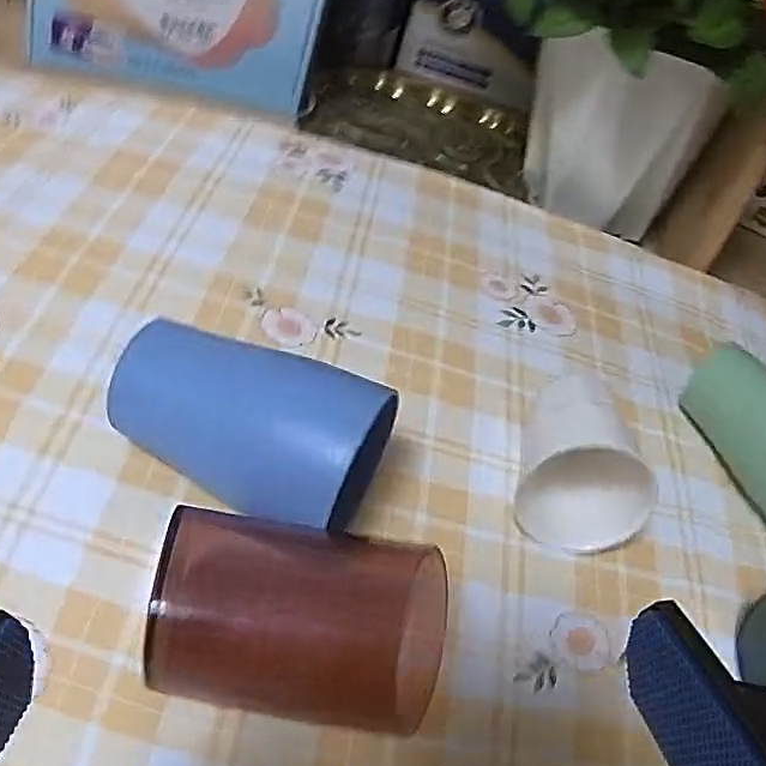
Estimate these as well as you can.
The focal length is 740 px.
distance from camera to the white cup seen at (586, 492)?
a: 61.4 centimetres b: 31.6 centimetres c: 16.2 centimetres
b
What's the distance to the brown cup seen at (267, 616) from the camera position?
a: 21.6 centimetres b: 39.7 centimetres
a
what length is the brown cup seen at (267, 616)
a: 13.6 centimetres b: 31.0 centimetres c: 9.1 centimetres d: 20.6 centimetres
c
